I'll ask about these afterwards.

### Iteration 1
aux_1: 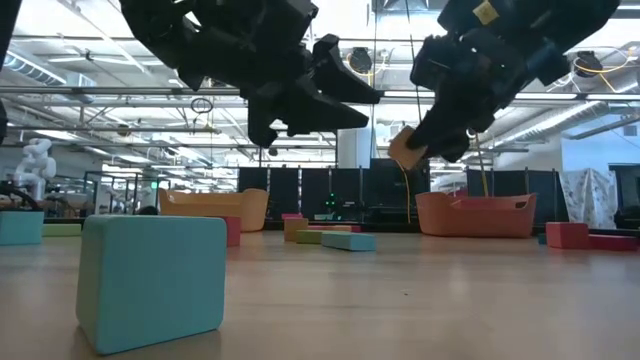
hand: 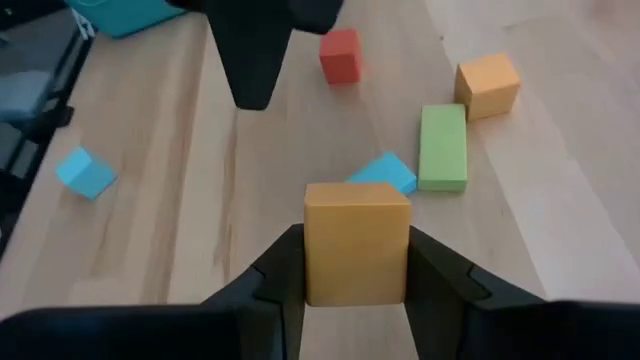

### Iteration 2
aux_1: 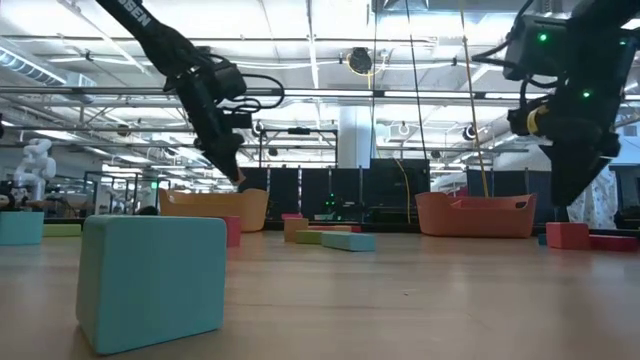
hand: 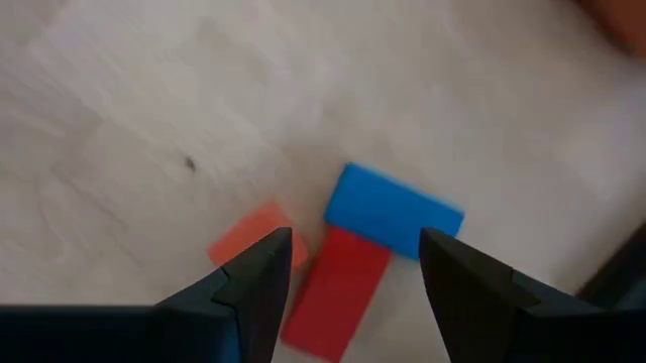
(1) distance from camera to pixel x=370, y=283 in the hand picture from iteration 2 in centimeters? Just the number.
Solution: 15.0
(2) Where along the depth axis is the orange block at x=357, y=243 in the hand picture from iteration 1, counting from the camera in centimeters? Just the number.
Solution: 8.9
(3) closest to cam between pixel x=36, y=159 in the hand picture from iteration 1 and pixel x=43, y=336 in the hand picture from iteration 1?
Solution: pixel x=43, y=336 in the hand picture from iteration 1
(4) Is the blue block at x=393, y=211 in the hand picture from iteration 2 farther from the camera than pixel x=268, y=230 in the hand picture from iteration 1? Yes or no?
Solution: No
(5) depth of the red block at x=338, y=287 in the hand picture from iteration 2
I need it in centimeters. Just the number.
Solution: 14.9
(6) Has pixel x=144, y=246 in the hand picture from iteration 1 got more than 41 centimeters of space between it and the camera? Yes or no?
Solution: No
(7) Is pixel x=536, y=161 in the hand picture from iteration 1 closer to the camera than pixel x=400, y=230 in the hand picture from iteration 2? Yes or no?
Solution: No
